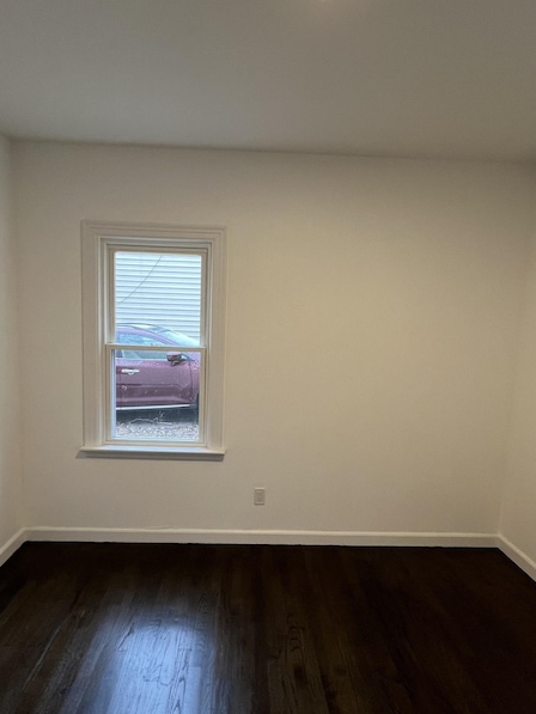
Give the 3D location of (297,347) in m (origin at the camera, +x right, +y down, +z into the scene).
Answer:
(0.18, -0.06, 2.76)

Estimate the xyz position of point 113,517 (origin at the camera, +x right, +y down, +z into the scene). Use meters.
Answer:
(-1.03, 1.06, 2.80)

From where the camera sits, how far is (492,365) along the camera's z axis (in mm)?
2864

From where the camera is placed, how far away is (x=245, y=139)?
95.8 inches

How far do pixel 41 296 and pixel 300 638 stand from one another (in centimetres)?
239

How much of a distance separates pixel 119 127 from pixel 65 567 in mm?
2521

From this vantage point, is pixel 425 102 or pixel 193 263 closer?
pixel 425 102

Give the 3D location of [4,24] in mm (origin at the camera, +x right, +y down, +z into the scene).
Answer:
(-892, -1120, 1454)

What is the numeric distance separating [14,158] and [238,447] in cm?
221

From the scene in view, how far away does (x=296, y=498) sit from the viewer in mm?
2872

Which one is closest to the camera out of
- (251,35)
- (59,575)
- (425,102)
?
(251,35)

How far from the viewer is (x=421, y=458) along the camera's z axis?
2.89 meters

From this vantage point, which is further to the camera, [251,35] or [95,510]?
[95,510]

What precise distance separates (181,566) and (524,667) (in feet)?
5.90

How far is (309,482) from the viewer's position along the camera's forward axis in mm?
2861

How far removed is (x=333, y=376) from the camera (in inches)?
110

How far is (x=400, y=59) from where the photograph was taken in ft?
5.34

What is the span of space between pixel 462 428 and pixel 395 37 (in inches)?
88.5

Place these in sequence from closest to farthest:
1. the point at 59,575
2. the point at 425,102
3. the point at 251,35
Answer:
1. the point at 251,35
2. the point at 425,102
3. the point at 59,575

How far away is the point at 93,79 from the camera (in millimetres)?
1804

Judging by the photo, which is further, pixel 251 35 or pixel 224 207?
pixel 224 207

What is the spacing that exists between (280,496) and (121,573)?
107 centimetres

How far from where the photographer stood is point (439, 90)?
1853mm
